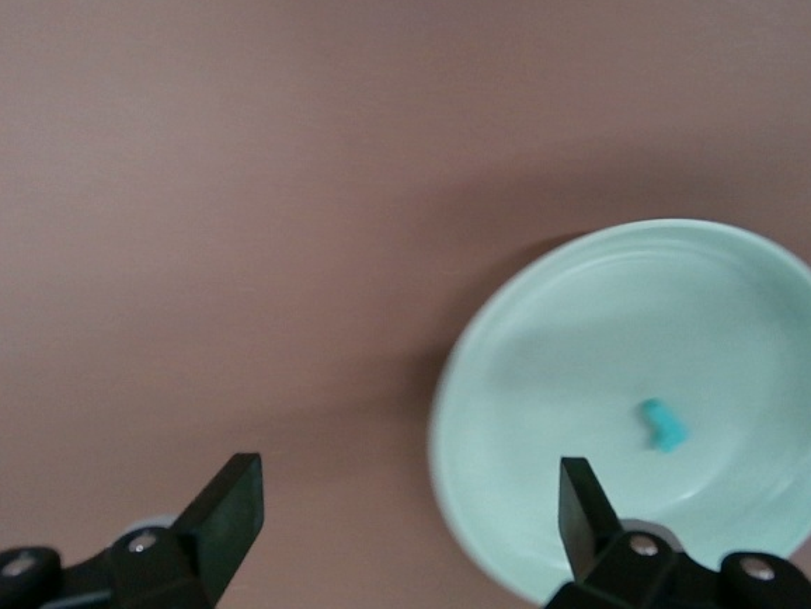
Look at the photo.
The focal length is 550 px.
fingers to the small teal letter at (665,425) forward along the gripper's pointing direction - 96 millimetres
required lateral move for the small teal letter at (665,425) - right
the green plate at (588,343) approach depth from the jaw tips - 93 millimetres
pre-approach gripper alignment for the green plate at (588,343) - right 76 millimetres, up 17 millimetres
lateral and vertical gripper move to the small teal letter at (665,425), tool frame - right 116 millimetres, down 25 millimetres
